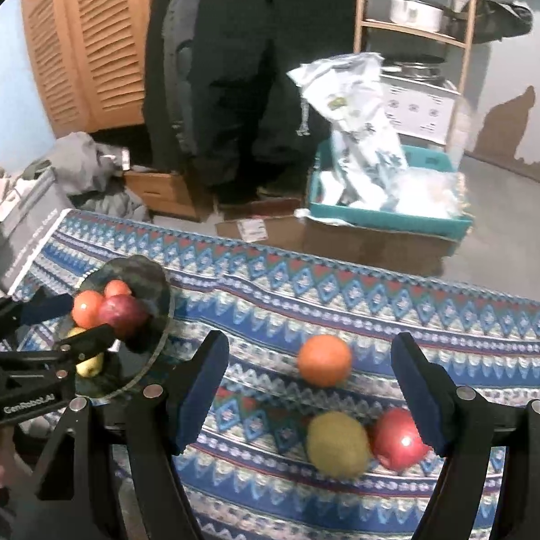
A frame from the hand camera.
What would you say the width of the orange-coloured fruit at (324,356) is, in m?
Approx. 0.061 meters.
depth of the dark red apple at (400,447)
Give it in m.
Approx. 0.221 meters.
